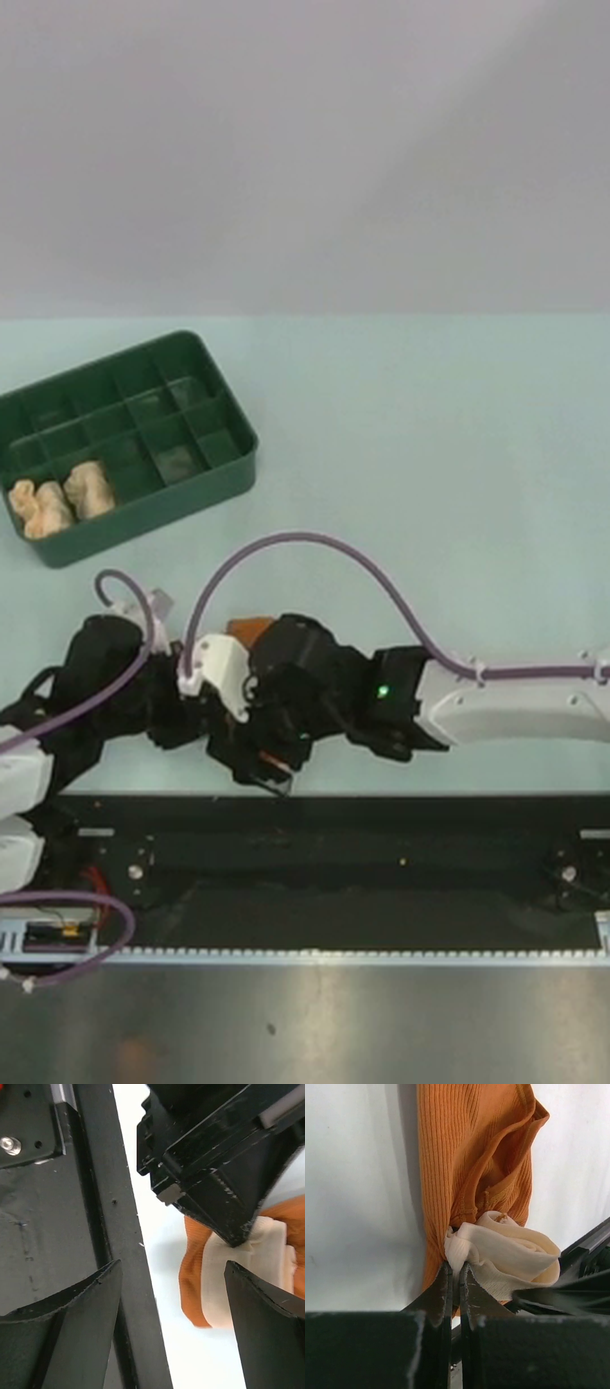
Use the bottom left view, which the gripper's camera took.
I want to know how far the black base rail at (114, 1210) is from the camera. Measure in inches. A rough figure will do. 9 in
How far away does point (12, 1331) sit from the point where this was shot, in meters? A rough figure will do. 0.05 m
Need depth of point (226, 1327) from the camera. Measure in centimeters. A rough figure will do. 17 cm
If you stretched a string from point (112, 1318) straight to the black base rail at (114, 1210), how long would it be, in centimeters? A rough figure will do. 12 cm
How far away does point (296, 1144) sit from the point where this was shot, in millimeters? 104 mm
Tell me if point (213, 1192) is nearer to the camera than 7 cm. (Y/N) N
